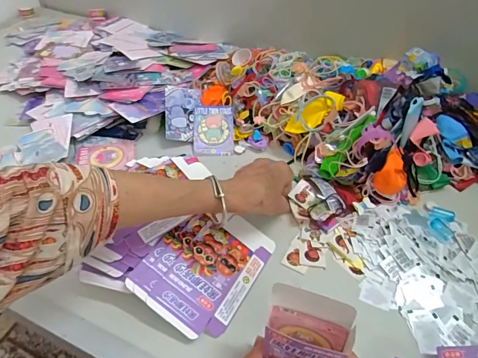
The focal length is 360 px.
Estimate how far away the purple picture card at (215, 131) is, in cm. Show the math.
Edge pixels: (213, 106), (213, 155)
Physical size ≈ 7.8 cm
Size in the image = 155 − 106 = 49 px
Depth = focal length × physical size ÷ size in the image = 360 × 7.8 ÷ 49 = 57.3 cm
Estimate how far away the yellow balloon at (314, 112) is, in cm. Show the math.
Edge pixels: (287, 132), (340, 94)
Physical size ≈ 9.3 cm
Size in the image = √((340 − 287)² + (132 − 94)²) = 65 px
Depth = focal length × physical size ÷ size in the image = 360 × 9.3 ÷ 65 = 51.5 cm
